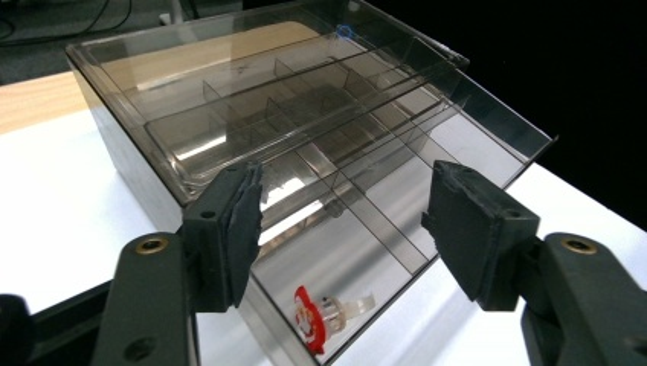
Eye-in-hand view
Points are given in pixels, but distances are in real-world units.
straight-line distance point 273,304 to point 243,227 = 4.2 centimetres
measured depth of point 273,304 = 11.5 centimetres
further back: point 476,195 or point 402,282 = point 402,282
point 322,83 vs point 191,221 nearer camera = point 191,221
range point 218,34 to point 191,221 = 20.0 centimetres
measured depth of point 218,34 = 23.3 centimetres
